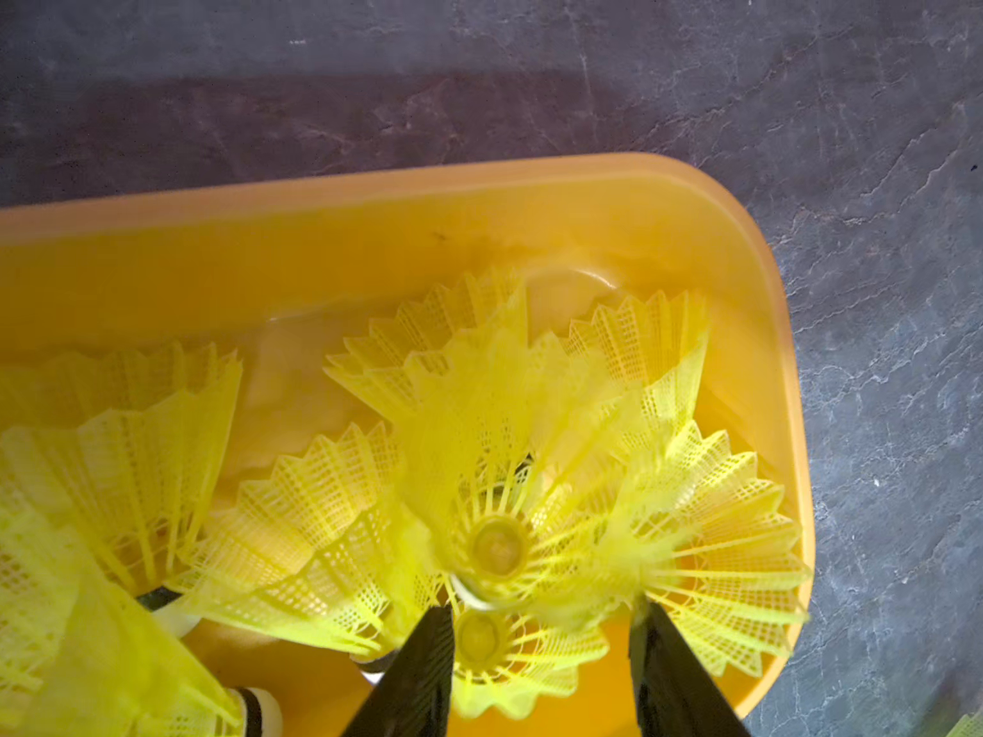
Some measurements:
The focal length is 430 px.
How much more must the gripper move forward for its fingers to be level with the gripped shuttlecock located at (x=84, y=439)?
1.3 cm
Figure out whether the gripped shuttlecock located at (x=84, y=439) lies left or right of the hand.
(A) left
(B) right
A
